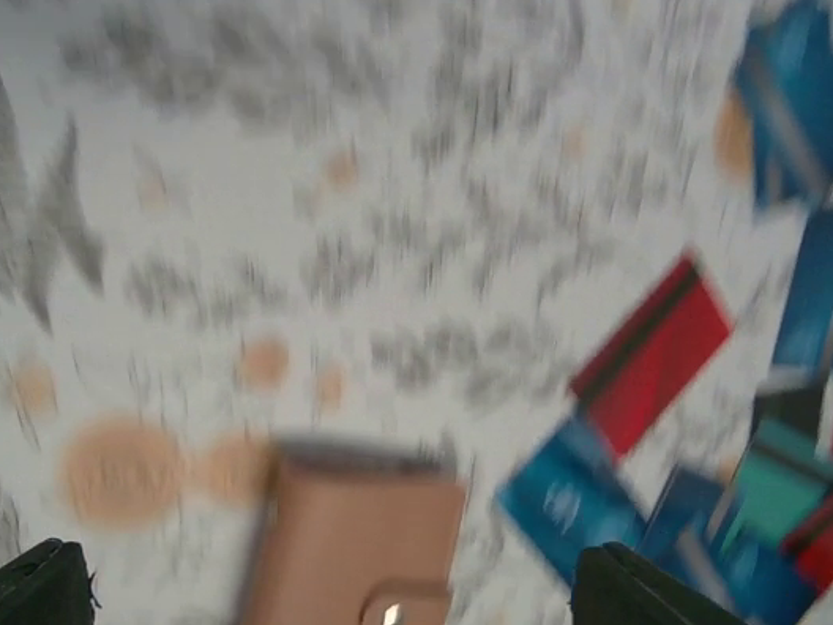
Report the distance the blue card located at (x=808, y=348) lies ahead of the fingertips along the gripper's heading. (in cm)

23.6 cm

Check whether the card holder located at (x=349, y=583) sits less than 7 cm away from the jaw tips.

no

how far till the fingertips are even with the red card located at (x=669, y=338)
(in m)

0.202 m

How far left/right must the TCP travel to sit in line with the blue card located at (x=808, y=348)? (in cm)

24.0 cm right

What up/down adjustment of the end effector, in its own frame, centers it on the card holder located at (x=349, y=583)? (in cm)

11.4 cm down

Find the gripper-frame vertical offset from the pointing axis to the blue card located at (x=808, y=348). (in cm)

8.0 cm down

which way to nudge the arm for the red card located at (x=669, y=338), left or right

right

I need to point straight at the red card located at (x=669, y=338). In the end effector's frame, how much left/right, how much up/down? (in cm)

15.0 cm right, 6.0 cm down

